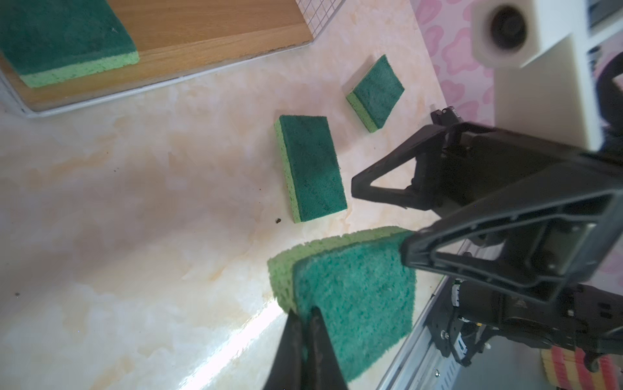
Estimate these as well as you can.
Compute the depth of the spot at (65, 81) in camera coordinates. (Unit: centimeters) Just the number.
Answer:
15.6
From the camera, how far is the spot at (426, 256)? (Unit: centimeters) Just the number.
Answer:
10.9
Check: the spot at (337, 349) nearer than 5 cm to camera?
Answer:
no
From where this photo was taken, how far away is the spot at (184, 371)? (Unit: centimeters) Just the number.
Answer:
17.9
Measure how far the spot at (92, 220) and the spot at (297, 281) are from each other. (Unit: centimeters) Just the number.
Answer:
17.6
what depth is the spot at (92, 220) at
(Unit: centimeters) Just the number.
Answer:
16.3
